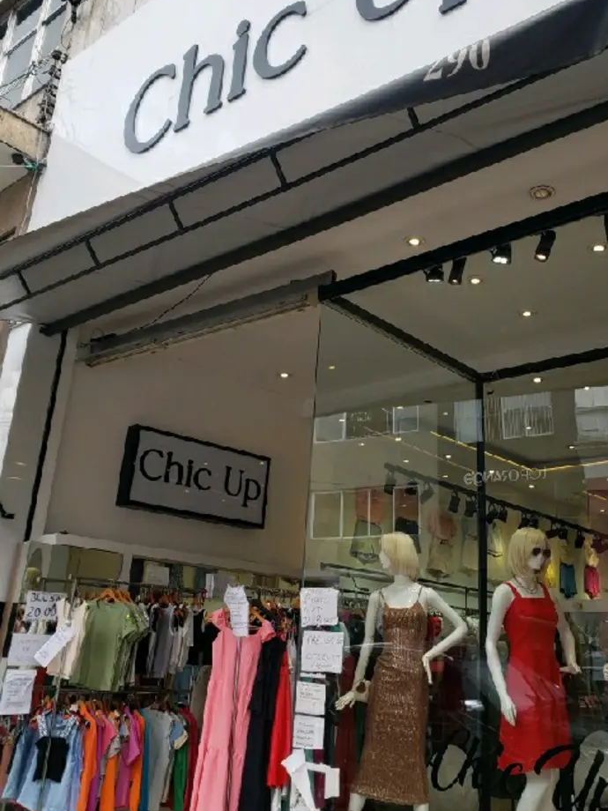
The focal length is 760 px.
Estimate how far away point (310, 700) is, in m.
4.173
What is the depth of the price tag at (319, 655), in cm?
421.6
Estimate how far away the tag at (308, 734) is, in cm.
412.0
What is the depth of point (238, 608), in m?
4.347
